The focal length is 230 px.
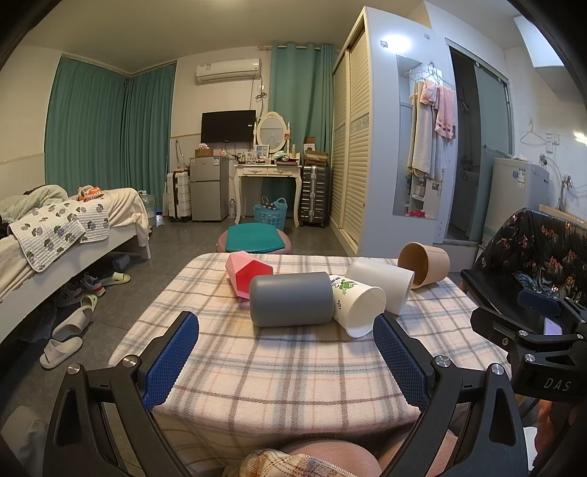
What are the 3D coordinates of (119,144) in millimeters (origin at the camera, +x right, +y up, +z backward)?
(-2682, 1730, -2615)

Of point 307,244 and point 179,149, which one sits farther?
point 179,149

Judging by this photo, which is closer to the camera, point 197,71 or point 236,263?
point 236,263

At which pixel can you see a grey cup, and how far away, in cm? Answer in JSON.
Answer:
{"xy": [292, 298], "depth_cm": 26.9}

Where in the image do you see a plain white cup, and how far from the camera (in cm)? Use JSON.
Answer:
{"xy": [381, 280], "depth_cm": 30.9}

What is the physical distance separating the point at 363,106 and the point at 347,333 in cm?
173.7

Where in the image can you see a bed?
(55, 235)

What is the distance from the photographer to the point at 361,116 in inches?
58.23

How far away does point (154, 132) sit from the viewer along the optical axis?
265.8 cm

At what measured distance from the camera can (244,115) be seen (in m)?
2.50

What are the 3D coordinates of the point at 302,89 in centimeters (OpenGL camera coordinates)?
(22.3, 209.0, -236.0)

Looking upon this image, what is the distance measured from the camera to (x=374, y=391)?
19.2cm

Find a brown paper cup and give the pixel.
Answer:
(424, 264)

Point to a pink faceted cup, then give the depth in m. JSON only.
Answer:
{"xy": [243, 273], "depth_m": 0.332}

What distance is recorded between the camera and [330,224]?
2709 millimetres

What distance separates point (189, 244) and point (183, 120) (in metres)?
1.94

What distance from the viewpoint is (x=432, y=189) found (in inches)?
52.45

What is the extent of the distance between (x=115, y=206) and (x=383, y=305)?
159.3 cm

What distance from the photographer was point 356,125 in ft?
5.42

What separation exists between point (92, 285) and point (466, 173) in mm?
3722

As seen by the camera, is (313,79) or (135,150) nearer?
(313,79)

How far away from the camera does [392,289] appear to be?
295mm

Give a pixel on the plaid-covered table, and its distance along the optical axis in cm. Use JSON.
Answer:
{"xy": [257, 374], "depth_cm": 22.0}
